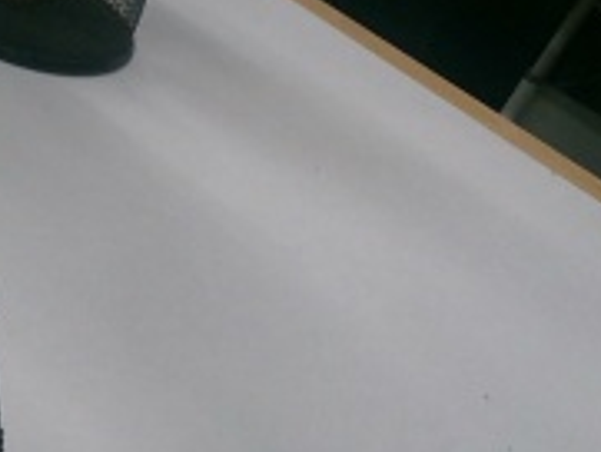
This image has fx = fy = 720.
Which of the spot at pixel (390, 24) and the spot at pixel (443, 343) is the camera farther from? The spot at pixel (390, 24)
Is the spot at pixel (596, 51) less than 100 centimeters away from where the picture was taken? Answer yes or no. No
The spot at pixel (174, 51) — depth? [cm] 33.5 centimeters
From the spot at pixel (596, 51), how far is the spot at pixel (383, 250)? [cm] 154.7 centimeters
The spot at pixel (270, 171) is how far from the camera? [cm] 28.7 centimeters
